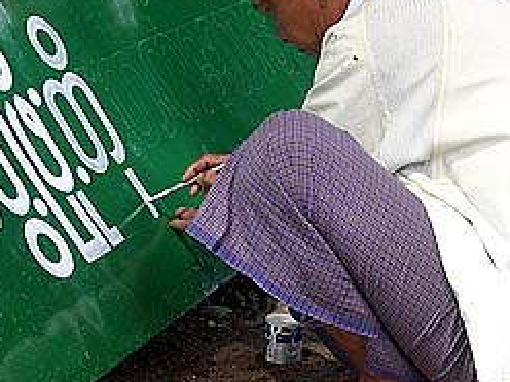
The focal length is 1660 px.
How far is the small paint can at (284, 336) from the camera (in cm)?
434.8
